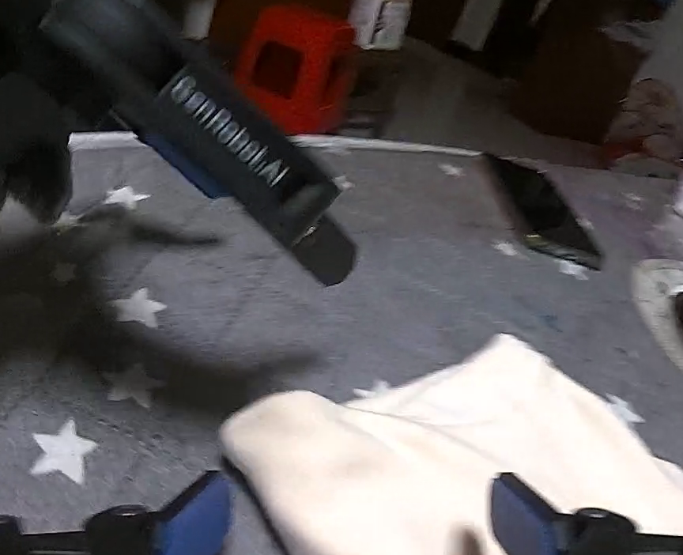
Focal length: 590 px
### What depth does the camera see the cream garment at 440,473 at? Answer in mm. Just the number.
182

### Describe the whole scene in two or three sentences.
A cream cloth lies on a grey surface patterned with white stars, with a smartphone resting farther back on the right. A black device with white lettering reaches in from the upper left, and blue and black gripper parts show at the bottom edge. Beyond the surface, a red plastic stool stands on the floor in the background.

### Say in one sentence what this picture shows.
A gripper's camera looks over a cream cloth on a grey, star-patterned surface, with another black device reaching in from the upper left.

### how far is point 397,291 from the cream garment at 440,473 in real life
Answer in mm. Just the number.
138

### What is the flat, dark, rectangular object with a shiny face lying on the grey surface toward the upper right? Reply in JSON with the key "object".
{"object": "smartphone"}

